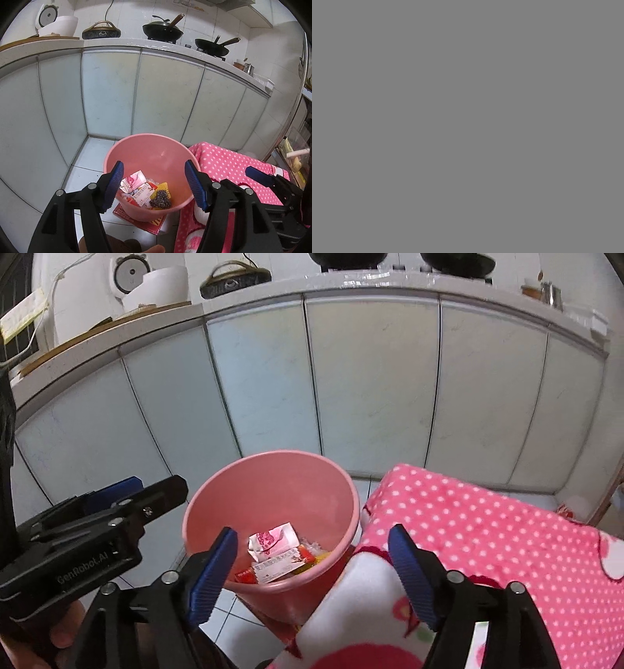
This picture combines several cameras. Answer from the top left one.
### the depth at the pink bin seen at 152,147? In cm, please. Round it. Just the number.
36

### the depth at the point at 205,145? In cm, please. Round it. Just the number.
34

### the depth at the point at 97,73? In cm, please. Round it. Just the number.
62

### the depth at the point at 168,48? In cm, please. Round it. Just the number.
55

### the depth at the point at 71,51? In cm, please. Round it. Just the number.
42

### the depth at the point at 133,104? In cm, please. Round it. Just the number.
76

